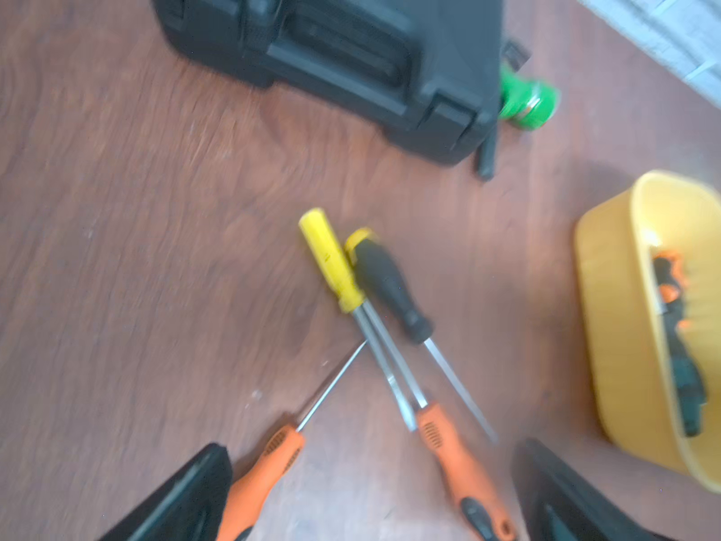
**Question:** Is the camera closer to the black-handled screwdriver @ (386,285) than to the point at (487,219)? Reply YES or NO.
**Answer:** YES

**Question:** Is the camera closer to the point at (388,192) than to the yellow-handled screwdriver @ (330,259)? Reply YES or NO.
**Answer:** NO

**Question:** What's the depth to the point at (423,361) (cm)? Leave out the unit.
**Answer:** 23.1

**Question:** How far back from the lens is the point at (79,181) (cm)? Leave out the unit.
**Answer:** 18.9

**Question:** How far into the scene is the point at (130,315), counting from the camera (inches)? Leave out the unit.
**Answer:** 7.1

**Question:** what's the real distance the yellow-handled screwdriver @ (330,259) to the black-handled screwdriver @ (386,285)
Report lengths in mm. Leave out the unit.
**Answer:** 42

